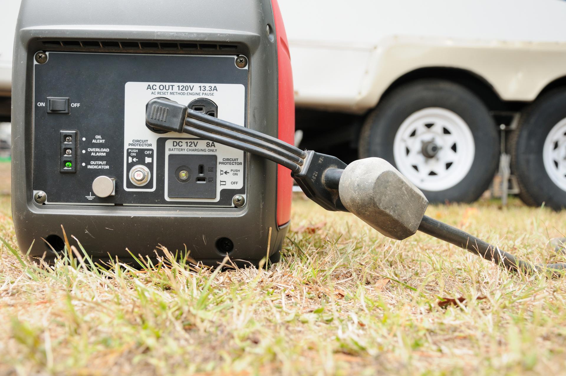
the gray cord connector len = 9 cm
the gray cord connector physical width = 6 cm
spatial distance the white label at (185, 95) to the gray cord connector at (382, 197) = 23 cm
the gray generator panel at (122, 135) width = 21 cm
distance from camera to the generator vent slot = 57 cm
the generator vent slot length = 20 cm
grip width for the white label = 12 cm
